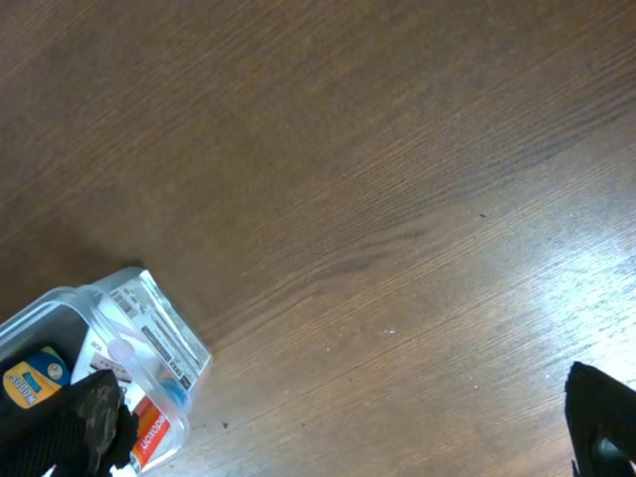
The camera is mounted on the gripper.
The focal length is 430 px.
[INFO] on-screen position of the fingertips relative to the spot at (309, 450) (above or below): Above
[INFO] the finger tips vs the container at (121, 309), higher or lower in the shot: Lower
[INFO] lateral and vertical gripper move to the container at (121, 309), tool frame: Left 14.4 centimetres and down 9.8 centimetres
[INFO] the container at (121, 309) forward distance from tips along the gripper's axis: 17.7 centimetres
